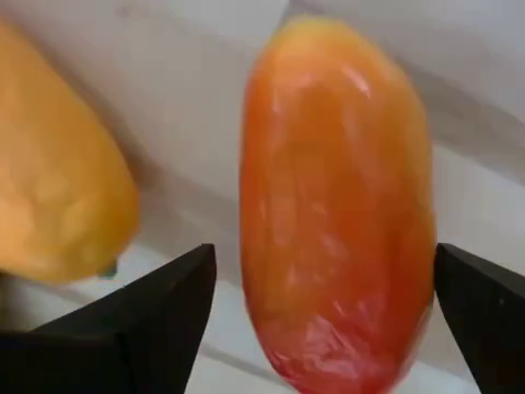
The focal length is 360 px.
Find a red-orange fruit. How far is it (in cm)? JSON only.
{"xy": [338, 197], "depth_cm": 8.8}
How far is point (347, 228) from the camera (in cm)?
9.0
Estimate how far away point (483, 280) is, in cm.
8.1
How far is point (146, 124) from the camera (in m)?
0.141
